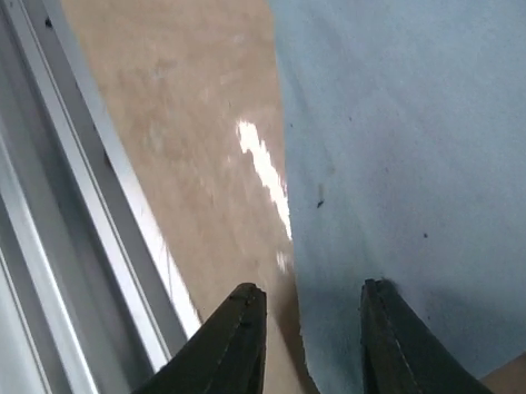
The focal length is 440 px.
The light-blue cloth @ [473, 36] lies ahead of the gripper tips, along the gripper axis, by 1.0 inches.
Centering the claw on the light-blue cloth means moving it 1.3 inches right and 2.1 inches up.
